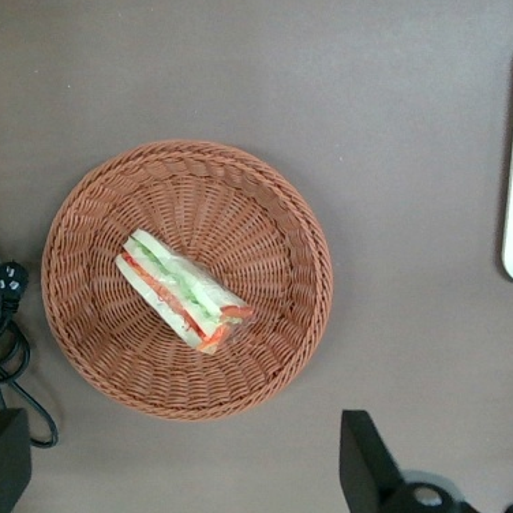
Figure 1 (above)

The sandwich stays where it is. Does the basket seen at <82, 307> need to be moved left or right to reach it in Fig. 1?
Right.

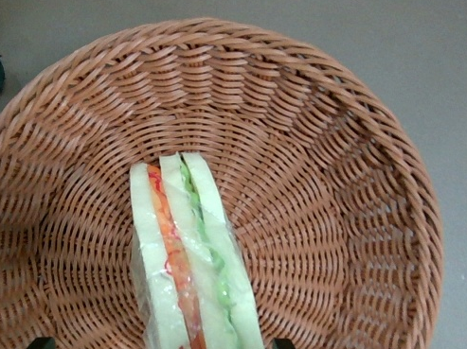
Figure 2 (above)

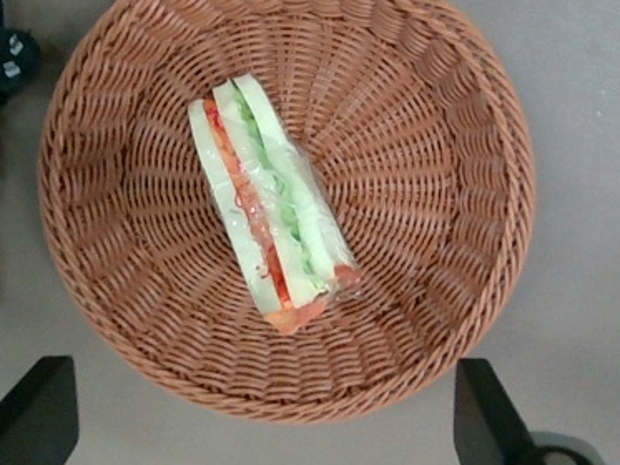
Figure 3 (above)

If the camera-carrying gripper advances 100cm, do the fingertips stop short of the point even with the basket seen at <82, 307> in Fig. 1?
No.

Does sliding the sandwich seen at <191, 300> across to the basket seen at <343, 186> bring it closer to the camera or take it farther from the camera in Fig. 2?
Farther.

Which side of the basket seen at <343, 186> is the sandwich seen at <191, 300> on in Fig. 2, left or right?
Left.

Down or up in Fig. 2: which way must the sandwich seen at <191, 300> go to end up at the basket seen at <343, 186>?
Up.

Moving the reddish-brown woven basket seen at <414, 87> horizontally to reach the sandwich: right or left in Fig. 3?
Left.

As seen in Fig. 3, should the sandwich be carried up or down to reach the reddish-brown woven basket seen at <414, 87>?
Up.

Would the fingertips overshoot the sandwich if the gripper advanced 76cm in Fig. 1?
Yes.

